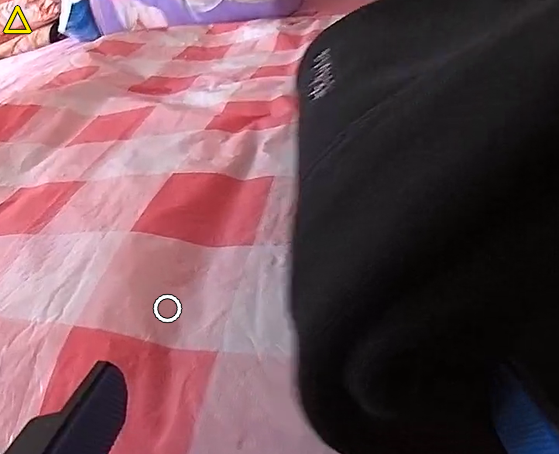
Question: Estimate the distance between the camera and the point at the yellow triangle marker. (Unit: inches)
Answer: 50.8 inches

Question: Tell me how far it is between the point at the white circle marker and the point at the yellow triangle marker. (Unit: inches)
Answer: 61.5 inches

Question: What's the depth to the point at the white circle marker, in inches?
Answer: 6.6 inches

